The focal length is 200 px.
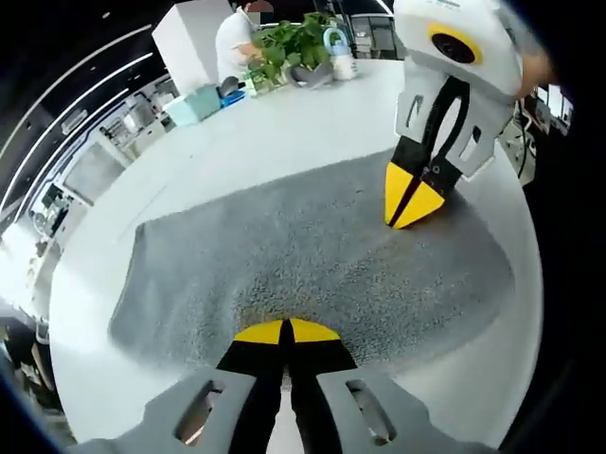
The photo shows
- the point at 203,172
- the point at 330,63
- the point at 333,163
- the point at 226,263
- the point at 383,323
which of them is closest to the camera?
the point at 383,323

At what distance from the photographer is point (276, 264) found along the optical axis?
0.496 feet

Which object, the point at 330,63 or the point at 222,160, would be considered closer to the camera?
the point at 222,160

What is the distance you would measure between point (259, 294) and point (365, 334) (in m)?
0.078

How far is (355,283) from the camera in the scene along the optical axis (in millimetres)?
127

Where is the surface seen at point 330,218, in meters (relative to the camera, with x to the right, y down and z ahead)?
(0.031, -0.009, 0.166)

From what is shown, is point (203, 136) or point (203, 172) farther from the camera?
point (203, 136)

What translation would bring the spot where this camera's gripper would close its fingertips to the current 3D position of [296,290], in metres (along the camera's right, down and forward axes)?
(0.005, -0.008, 0.010)

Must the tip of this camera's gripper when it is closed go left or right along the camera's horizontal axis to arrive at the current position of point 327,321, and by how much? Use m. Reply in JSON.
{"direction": "right", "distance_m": 0.024}

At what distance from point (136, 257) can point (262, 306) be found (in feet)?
0.680

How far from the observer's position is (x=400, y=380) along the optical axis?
7.9 cm

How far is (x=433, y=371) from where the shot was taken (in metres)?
0.075

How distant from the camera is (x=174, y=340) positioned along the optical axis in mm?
126

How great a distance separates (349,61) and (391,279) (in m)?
0.702

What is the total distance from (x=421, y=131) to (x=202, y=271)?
8.14 inches

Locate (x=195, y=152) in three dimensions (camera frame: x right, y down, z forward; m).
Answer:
(-0.216, -0.170, 0.383)

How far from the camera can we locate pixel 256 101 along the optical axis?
1.795ft

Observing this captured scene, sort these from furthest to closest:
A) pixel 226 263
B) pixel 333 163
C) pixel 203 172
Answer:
1. pixel 203 172
2. pixel 333 163
3. pixel 226 263

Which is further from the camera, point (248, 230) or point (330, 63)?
point (330, 63)

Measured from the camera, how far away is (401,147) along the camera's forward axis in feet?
0.388

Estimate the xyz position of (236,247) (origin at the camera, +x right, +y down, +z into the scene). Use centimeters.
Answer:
(-5.0, 1.6, 17.2)

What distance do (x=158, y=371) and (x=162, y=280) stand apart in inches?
3.71

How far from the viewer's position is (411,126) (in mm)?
107

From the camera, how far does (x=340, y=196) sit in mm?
180

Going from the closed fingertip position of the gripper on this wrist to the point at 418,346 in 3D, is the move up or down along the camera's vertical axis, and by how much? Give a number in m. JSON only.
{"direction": "down", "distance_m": 0.021}

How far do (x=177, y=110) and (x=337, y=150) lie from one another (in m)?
0.729

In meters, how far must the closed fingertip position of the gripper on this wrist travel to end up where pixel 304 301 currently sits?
0.011
